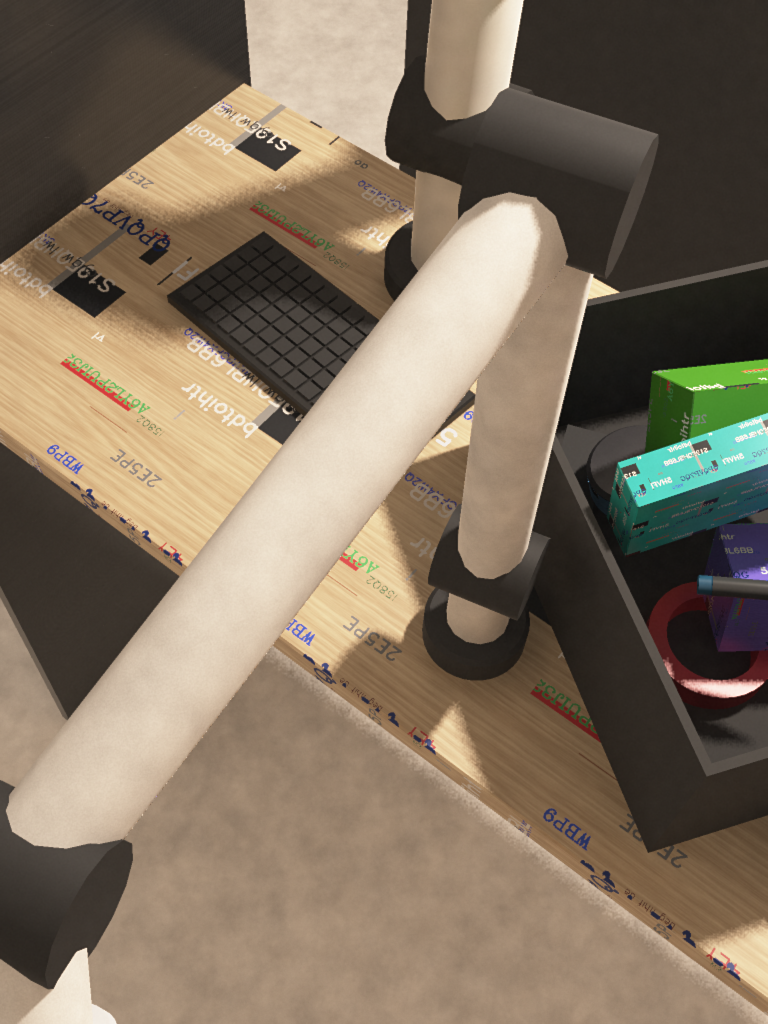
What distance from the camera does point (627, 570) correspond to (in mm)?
1019

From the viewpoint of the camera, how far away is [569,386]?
105.0 centimetres

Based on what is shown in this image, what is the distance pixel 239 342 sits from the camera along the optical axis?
112.9 centimetres

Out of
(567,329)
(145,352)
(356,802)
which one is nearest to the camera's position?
(567,329)

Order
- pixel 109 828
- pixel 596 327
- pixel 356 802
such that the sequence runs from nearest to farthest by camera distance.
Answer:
pixel 109 828, pixel 596 327, pixel 356 802

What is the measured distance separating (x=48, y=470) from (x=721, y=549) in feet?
1.962

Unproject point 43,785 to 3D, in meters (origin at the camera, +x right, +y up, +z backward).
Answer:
(-0.143, -0.115, -0.489)

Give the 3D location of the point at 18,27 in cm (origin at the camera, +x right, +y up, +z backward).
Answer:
(-32.8, 43.5, -104.8)

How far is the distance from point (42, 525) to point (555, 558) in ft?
2.720

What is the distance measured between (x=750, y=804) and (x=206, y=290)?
0.694 metres

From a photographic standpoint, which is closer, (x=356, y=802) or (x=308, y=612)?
(x=308, y=612)

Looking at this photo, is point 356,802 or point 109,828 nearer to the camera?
point 109,828

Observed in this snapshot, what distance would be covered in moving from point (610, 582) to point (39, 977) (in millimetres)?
485

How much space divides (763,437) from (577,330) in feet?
0.897

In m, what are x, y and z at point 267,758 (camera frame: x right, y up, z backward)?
(-0.189, -0.401, -1.899)

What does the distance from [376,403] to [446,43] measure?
555mm

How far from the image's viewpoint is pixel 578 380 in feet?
3.432

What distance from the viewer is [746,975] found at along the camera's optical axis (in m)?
0.846

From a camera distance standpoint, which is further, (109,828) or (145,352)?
(145,352)

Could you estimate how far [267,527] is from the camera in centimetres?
49.8

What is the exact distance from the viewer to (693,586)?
3.232 feet

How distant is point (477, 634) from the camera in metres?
0.929

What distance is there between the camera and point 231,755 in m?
1.899
